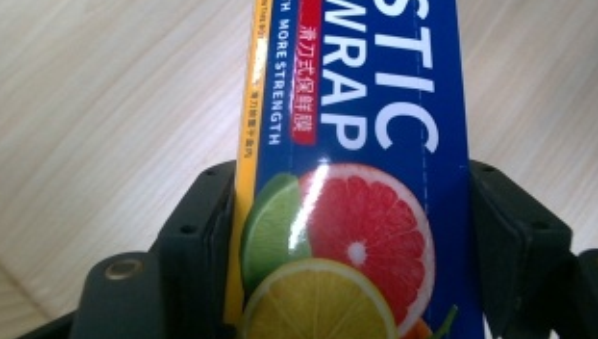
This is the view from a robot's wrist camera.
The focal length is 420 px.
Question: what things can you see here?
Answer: a blue box of plastic wrap held between black gripper fingers, over a light wood-look surface.

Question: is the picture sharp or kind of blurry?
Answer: a bit soft and grainy

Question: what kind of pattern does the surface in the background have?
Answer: light wood grain

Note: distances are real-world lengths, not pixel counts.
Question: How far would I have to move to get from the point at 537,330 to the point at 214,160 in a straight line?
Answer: About 233 mm

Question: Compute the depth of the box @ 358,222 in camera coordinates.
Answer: About 84 mm

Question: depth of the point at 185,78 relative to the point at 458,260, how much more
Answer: About 204 mm

